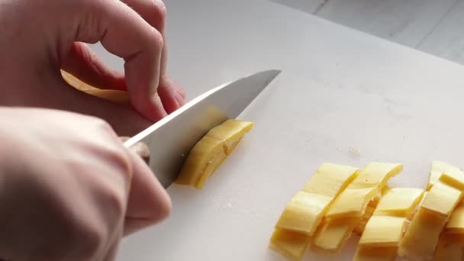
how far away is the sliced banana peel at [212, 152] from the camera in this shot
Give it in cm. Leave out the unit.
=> 52.3
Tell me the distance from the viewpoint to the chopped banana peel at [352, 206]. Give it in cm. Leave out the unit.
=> 49.3
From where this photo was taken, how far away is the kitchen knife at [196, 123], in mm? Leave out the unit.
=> 521
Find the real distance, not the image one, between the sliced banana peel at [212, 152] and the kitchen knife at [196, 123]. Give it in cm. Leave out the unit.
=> 1.9
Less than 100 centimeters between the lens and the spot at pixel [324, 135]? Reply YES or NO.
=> YES
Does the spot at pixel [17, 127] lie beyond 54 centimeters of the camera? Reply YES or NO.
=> NO
